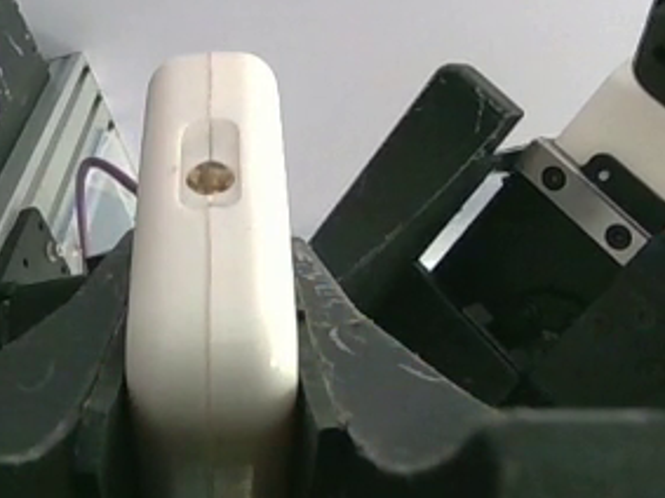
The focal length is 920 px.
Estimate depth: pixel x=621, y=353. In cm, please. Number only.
21.4
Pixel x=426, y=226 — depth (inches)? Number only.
8.7
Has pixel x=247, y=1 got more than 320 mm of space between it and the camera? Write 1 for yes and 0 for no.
1
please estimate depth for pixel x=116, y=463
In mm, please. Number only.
84
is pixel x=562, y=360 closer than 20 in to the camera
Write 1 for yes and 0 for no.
1
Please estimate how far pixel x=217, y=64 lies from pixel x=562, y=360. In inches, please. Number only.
5.4
